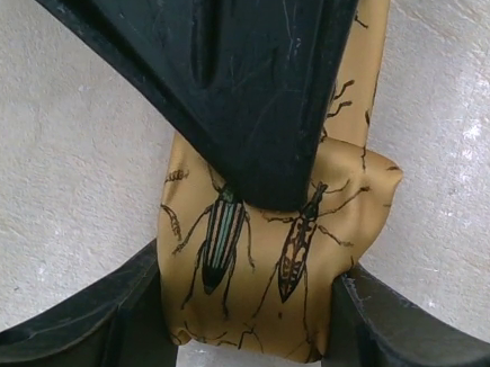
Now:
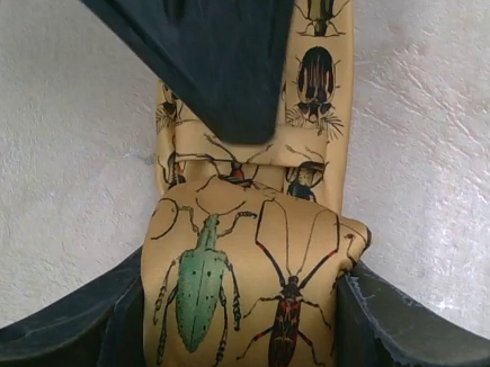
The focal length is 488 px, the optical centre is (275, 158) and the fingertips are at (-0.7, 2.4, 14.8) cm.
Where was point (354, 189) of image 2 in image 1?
[392, 100]
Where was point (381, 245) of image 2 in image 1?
[414, 160]
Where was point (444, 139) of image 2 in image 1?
out of view
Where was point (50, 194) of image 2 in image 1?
[78, 89]
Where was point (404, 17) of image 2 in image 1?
out of view
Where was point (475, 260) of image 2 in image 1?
out of view
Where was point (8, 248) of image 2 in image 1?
[40, 142]
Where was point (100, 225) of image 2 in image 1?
[130, 124]
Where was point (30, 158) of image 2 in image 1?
[55, 49]
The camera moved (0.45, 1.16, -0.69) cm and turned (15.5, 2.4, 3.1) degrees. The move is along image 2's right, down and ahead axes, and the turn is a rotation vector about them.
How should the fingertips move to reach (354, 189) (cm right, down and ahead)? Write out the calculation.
Same point in image 1: (392, 100)
Lens distortion: small
Corrected for the turn = (392, 100) rotated by (-15.5, -2.4, -3.1) degrees = (371, 227)
Shift in y = 227 - 189 = 38 px
Pixels from centre = 227 - 158 = 69 px
Depth = (focal length * move down - pixels from centre * move ahead) / shift = (488 * 1.16 - 69 * (-0.69)) / 38 = (566.08 - (-47.61)) / 38 = 613.69 / 38 = 16.1 cm
Right of the camera = (x - centre x) * depth / focal length = (354 - 275) * 16.1 / 488 = 2.6 cm
Down from the camera = (y - centre y) * depth / focal length = (189 - 158) * 16.1 / 488 = 1.0 cm
Offset = (right, down, depth) - fingertips = (2.6, 1.0, 16.1) - (-0.7, 2.4, 14.8) = (3.3, -1.4, 1.3) cm
Between the fingers? no
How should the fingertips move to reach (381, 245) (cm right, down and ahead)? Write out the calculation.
Same point in image 1: (414, 160)
Lens distortion: small
Corrected for the turn = (414, 160) rotated by (-15.5, -2.4, -3.1) degrees = (400, 287)
Shift in y = 287 - 245 = 42 px
Pixels from centre = 287 - 158 = 129 px
Depth = (focal length * move down - pixels from centre * move ahead) / shift = (488 * 1.16 - 129 * (-0.69)) / 42 = (566.08 - (-89.01)) / 42 = 655.09 / 42 = 15.6 cm
Right of the camera = (x - centre x) * depth / focal length = (381 - 275) * 15.6 / 488 = 3.4 cm
Down from the camera = (y - centre y) * depth / focal length = (245 - 158) * 15.6 / 488 = 2.8 cm
Offset = (right, down, depth) - fingertips = (3.4, 2.8, 15.6) - (-0.7, 2.4, 14.8) = (4.1, 0.4, 0.8) cm
Between the fingers? maybe
